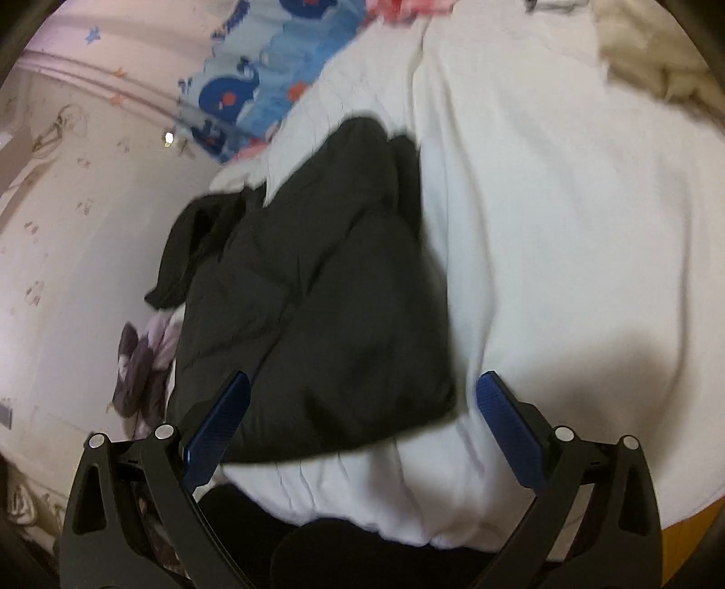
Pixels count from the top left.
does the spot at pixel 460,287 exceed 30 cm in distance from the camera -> No
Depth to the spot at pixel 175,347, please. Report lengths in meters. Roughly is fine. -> About 0.63 m from the camera.
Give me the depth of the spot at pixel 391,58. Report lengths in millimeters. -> Estimated at 481 mm.
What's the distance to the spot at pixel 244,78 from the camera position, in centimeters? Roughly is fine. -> It's about 77 cm away.
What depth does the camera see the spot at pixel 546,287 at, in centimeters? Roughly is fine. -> I'd say 15 cm.
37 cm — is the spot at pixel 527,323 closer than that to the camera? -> Yes
